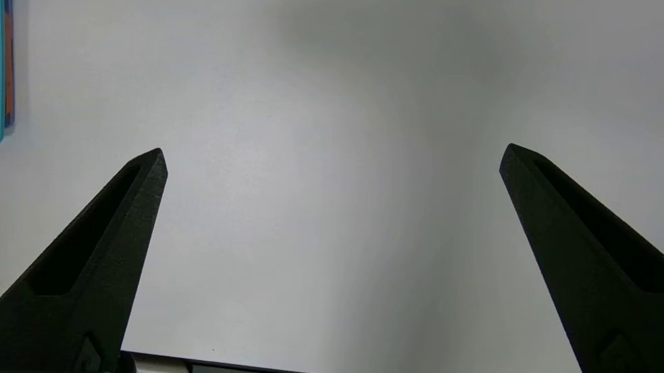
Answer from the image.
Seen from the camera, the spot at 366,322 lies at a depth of 32.8 cm.
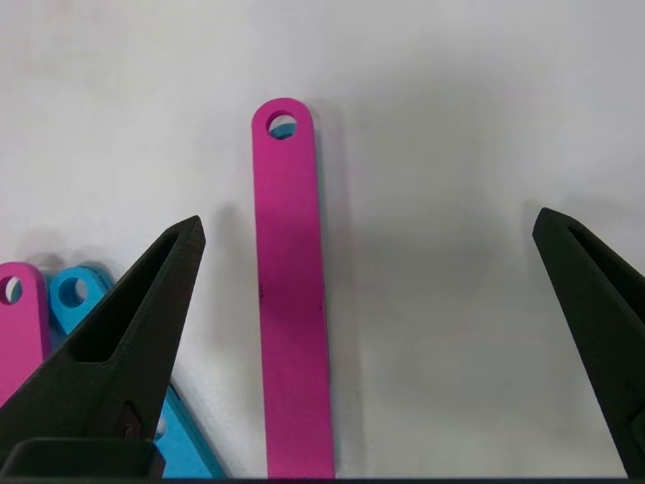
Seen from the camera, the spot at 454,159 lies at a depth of 14.4 cm.
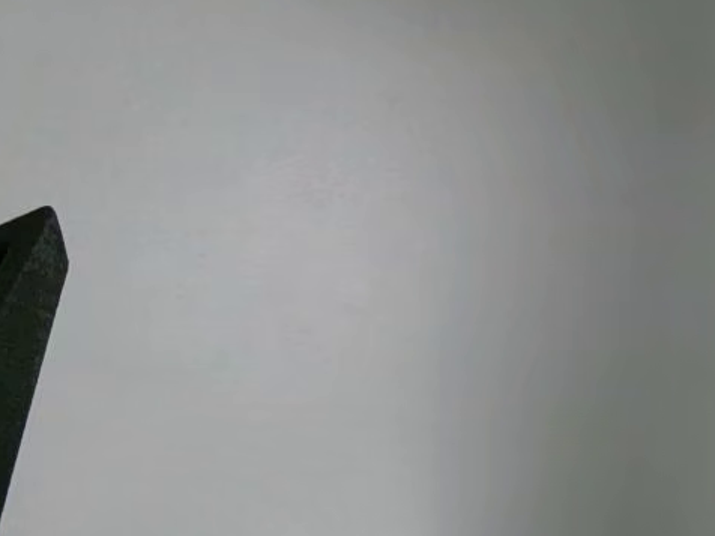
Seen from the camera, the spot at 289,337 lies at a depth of 29.6 cm.
